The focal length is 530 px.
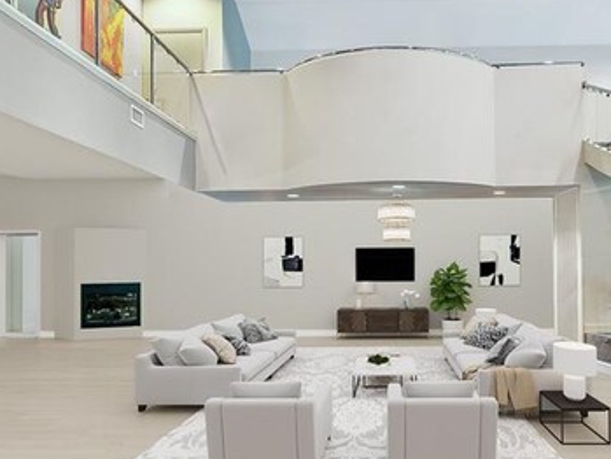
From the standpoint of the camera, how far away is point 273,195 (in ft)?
33.4

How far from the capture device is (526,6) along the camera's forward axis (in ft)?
38.8

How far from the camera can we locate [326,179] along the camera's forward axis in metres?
8.75

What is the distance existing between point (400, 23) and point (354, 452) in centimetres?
1117

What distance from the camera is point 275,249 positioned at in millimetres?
12358

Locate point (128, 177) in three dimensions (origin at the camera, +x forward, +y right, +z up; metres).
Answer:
(12.20, -3.69, 1.05)

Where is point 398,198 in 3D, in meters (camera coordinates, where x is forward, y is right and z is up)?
(10.66, 1.92, 0.60)

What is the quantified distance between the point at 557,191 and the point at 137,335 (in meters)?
9.44

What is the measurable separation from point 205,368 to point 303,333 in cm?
618

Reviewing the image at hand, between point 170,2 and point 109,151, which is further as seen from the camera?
point 170,2

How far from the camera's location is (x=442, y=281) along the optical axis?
1102cm

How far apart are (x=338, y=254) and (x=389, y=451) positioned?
8.62m

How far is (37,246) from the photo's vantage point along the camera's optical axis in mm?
13091

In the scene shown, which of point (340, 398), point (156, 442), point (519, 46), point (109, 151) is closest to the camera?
point (156, 442)

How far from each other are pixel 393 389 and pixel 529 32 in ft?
38.8

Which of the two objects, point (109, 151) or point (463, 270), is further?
point (463, 270)

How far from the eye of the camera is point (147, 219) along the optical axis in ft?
42.0

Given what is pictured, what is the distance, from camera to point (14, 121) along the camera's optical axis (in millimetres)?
6124

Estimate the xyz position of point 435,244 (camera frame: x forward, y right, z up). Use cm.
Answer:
(1182, 299, -35)

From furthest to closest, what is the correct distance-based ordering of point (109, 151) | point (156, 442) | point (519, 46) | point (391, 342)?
point (519, 46) → point (391, 342) → point (109, 151) → point (156, 442)

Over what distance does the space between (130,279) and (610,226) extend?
10050 millimetres

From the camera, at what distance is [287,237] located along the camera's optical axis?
1234 centimetres
